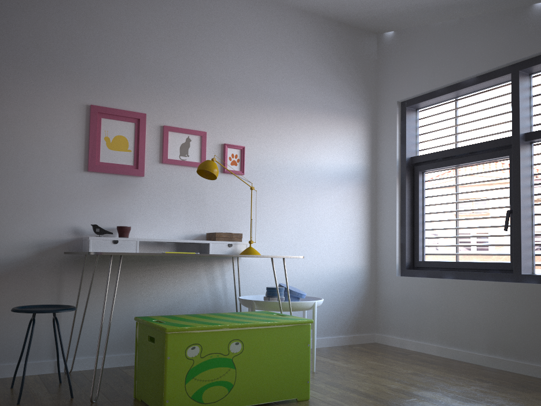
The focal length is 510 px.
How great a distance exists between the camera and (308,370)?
2.64 m

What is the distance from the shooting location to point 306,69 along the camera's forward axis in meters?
4.37

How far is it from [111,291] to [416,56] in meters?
3.09

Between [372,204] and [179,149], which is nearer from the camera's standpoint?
[179,149]

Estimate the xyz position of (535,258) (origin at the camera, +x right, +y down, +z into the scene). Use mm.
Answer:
(1829, 384, 3519)

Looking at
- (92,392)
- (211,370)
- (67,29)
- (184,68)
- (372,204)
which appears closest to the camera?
(211,370)

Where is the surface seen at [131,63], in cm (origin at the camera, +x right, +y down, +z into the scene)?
(-96, -96, 359)

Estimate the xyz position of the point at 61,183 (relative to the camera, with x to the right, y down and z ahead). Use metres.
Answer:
(-1.33, -0.12, 3.28)

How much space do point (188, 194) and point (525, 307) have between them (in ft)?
7.98

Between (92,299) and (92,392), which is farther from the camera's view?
(92,299)

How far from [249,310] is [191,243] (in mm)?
637

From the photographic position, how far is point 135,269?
3474mm

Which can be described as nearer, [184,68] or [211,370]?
[211,370]

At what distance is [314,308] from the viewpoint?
3.33 meters

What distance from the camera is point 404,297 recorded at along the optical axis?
4.29 metres

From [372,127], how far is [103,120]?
2417 millimetres

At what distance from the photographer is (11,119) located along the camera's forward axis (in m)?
3.16

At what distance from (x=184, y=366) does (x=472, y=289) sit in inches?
92.8

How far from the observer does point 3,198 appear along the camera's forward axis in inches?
122

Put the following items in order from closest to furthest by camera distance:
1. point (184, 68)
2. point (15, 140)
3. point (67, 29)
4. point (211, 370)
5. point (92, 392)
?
1. point (211, 370)
2. point (92, 392)
3. point (15, 140)
4. point (67, 29)
5. point (184, 68)

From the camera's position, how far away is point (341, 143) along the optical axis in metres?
4.51

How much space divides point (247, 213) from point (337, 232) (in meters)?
0.89

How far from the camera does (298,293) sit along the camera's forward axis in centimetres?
352
